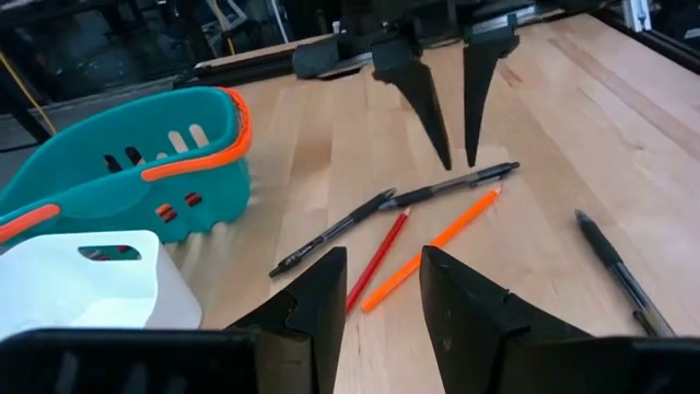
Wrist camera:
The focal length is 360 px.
If you push the orange pencil at (457, 226) sideways from its left side, as seen from the camera, does it move toward the gripper or away from the gripper?
=> away from the gripper
For a grab at the centre of this view, which way should the robot correct to get the orange pencil at (457, 226), right or left?
=> right
